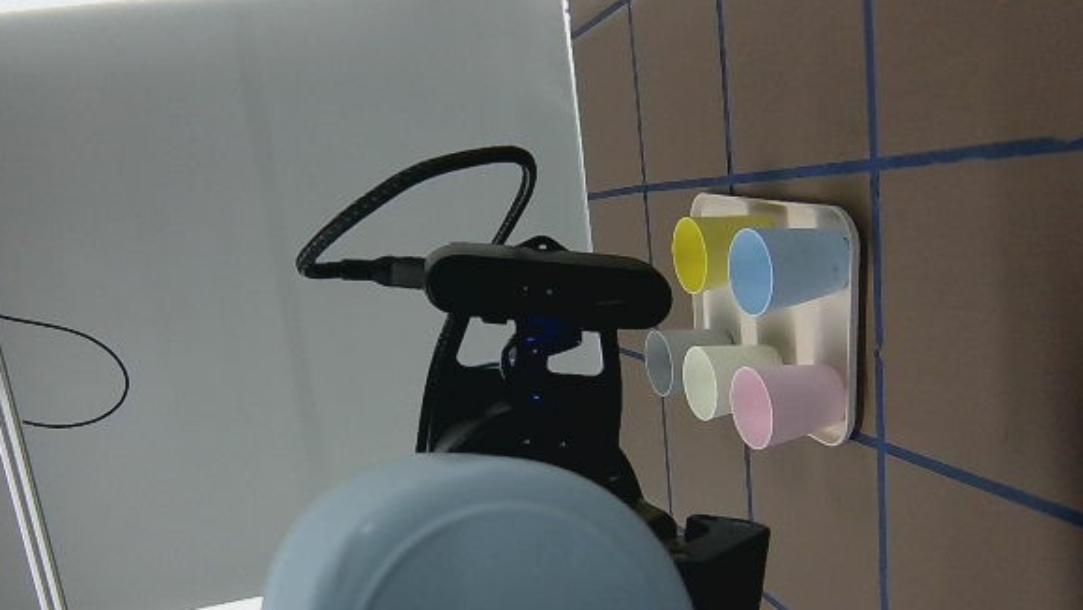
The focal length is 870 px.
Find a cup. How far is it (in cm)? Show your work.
Position in the image: (780, 266)
Endpoints: (730, 272), (848, 272)
Size in the image = 848 − 730 = 118 px
Actual size ≈ 10.1 cm
Depth = focal length × actual size / size in the image = 870 × 10.1 / 118 = 74.5 cm
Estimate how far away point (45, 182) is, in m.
2.091
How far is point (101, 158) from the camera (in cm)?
210.0
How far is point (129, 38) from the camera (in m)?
2.050
